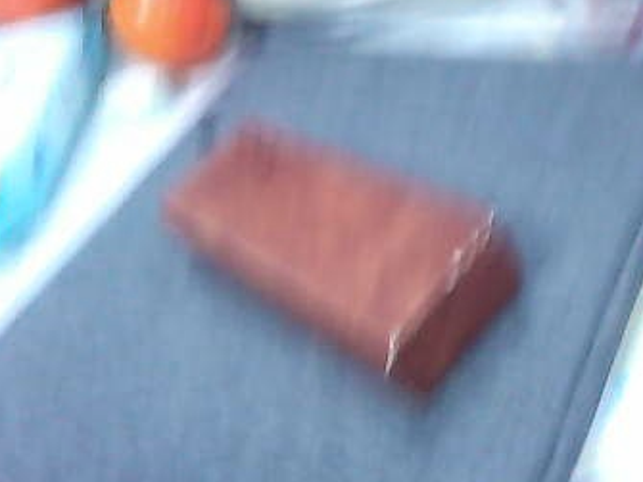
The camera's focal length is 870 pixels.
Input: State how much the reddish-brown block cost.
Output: I can't tell from the photo what the block cost.
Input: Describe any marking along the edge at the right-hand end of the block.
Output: That edge has thin, broken whitish marks that look like wear or glints.
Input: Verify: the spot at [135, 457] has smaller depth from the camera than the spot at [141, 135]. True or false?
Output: true
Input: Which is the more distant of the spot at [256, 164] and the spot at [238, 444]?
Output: the spot at [256, 164]
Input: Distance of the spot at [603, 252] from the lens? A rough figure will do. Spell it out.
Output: three hundred twenty-five millimetres
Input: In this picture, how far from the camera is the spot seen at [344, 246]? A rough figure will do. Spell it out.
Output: three hundred twenty-six millimetres
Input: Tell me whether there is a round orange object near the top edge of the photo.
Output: Yes, a round orange object is near the top edge, towards the left.
